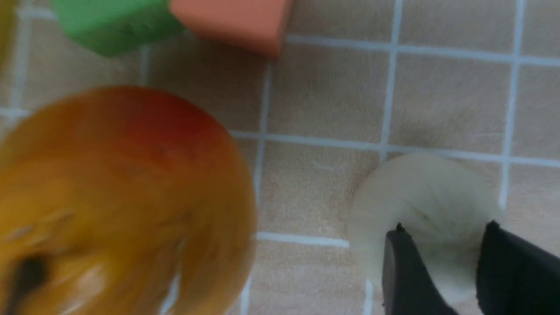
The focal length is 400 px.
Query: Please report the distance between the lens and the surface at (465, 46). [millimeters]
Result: Around 169 millimeters.
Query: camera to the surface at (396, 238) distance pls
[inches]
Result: Roughly 4.3 inches.
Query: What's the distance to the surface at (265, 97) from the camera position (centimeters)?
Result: Its depth is about 17.0 centimeters.
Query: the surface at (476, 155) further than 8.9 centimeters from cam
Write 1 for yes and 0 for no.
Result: 1
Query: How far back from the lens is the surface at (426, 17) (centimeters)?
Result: Roughly 17.0 centimeters from the viewpoint.
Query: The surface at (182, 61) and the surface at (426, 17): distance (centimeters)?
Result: Just about 10.6 centimeters.
